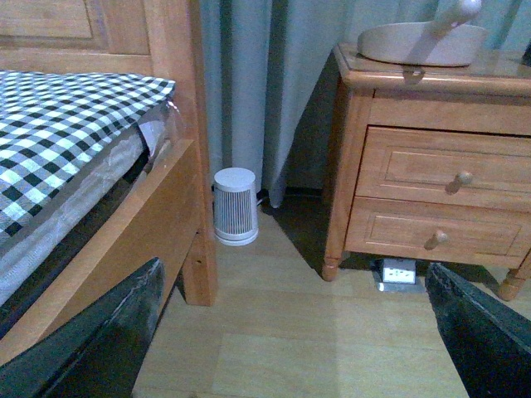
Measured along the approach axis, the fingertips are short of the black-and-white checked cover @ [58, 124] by 213 millimeters.
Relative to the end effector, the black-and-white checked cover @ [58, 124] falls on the left.
